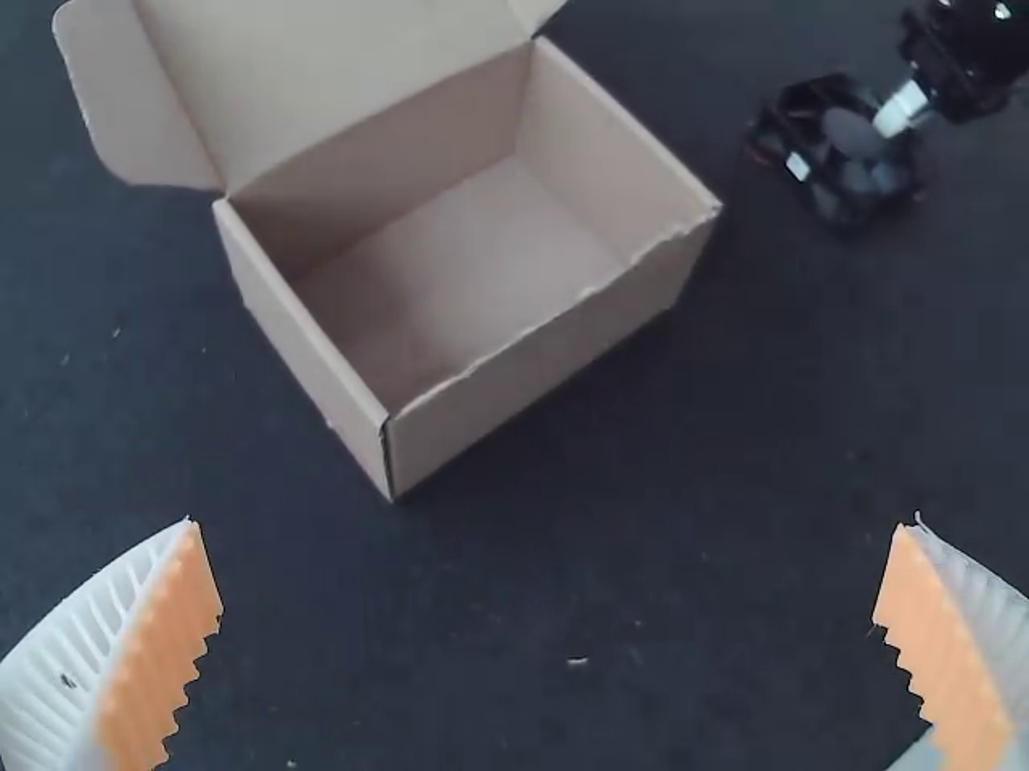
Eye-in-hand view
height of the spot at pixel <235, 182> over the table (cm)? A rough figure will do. approx. 10 cm
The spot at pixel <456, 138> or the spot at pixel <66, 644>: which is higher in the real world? the spot at pixel <66, 644>
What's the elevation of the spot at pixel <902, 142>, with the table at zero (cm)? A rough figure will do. approx. 5 cm
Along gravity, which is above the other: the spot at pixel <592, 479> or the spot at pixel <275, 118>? the spot at pixel <275, 118>
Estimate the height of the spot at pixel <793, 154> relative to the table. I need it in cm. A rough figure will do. approx. 2 cm
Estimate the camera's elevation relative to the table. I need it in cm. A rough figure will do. approx. 38 cm
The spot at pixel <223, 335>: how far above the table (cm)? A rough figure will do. approx. 0 cm
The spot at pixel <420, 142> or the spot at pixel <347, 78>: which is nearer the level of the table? the spot at pixel <420, 142>
